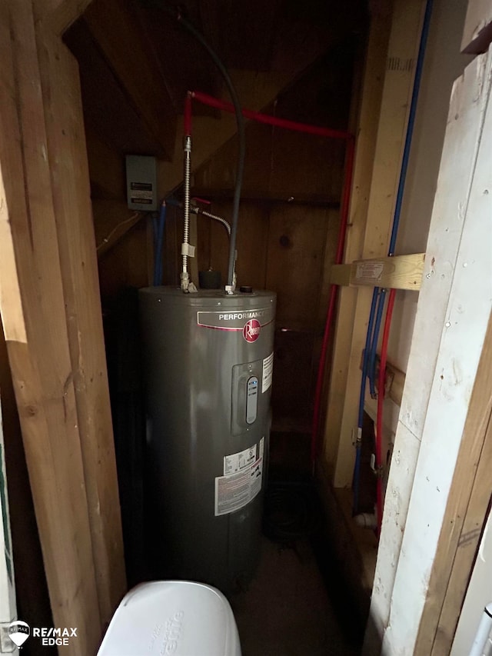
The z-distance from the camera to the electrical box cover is 1.56 m.
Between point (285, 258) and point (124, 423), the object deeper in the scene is point (285, 258).
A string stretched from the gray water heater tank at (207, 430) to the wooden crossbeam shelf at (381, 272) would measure 0.80 m.
